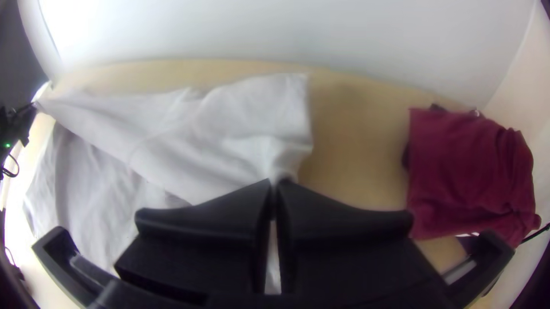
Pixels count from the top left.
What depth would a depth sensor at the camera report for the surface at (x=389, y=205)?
18.5cm.

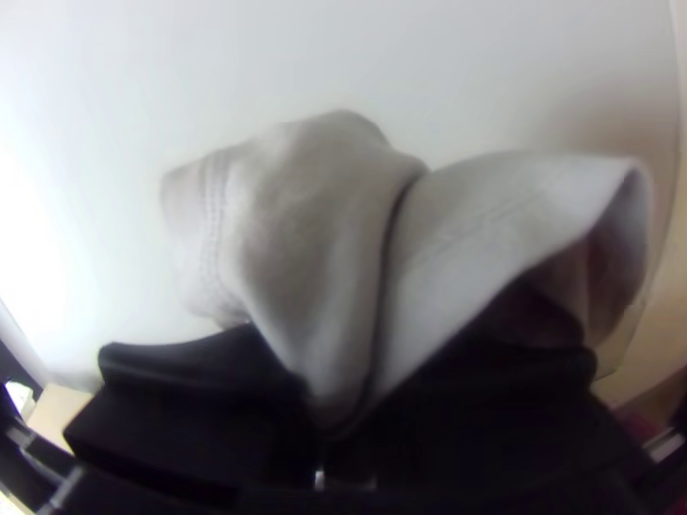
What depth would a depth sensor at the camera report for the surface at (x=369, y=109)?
30.7cm.

